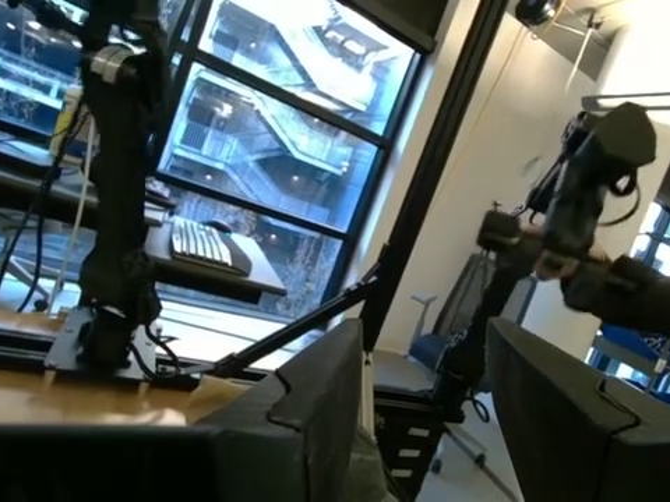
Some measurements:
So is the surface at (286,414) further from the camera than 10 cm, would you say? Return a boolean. false
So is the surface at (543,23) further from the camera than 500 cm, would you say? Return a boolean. false
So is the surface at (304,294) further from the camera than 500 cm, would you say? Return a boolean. false
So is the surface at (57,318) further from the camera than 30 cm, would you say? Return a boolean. true
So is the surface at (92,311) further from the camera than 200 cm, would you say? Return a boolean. false
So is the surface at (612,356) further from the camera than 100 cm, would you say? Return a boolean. true
